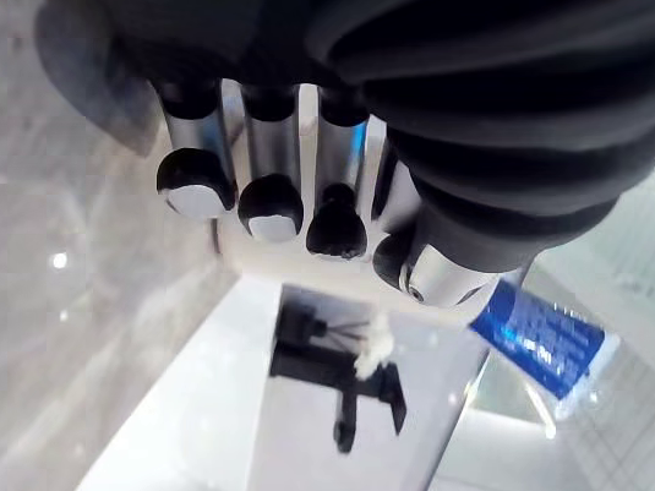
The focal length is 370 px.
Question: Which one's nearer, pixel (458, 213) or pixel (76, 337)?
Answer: Pixel (458, 213).

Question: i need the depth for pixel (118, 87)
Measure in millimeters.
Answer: Approximately 113 millimetres.

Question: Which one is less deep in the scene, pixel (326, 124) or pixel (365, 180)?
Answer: Pixel (326, 124).

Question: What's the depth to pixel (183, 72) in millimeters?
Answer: Approximately 86 millimetres.

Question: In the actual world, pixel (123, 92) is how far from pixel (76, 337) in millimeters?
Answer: Approximately 78 millimetres.

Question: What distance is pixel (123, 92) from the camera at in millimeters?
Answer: Approximately 115 millimetres.

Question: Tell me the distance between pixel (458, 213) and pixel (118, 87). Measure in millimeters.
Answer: Approximately 105 millimetres.

